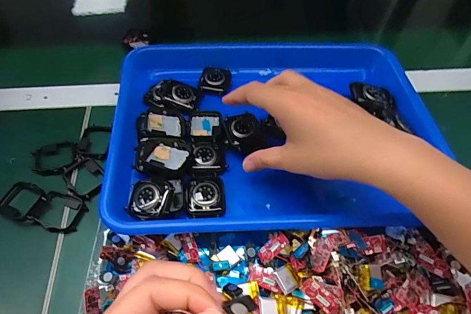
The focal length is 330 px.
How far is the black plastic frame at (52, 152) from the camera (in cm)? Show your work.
Edges: (30, 153), (74, 153)
Physical span ≈ 4.8 cm
Apparent span = 74 - 30 = 44 px
Distance = focal length * physical span / apparent span = 330 * 4.8 / 44 = 36.0 cm
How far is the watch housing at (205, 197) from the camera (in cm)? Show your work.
Edges: (206, 176), (206, 217)
Physical span ≈ 3.8 cm
Apparent span = 217 - 176 = 41 px
Distance = focal length * physical span / apparent span = 330 * 3.8 / 41 = 30.6 cm
